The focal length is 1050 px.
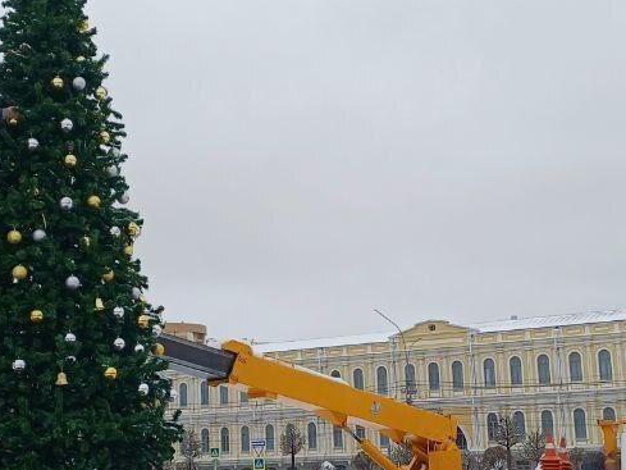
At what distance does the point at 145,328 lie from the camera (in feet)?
30.8

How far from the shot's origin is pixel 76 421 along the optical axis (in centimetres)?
835

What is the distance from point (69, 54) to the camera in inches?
378

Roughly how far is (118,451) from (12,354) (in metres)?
1.22

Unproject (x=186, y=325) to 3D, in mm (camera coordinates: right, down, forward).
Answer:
(-8810, 6289, 72006)

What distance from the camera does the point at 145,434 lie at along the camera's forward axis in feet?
29.3

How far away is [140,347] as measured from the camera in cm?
928

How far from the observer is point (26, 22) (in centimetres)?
958

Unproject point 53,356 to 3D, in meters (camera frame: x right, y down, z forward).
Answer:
(-2.15, 1.00, 8.49)

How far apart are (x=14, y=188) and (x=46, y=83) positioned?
1.08 metres

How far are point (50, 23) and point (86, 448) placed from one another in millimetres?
3889

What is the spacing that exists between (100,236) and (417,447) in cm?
781

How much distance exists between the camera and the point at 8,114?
912cm

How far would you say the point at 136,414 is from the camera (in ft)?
29.1

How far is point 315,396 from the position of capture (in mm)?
14320

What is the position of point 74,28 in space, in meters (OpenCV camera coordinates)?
(-2.22, -1.92, 9.73)

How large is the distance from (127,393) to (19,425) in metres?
1.13

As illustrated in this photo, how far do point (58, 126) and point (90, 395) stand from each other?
2.41 meters
